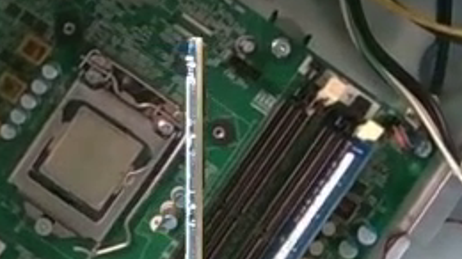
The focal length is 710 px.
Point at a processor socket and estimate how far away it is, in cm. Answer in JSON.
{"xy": [109, 139], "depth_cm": 28.7}
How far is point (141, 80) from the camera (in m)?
0.29
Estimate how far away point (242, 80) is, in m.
0.29
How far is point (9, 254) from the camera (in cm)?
29.3
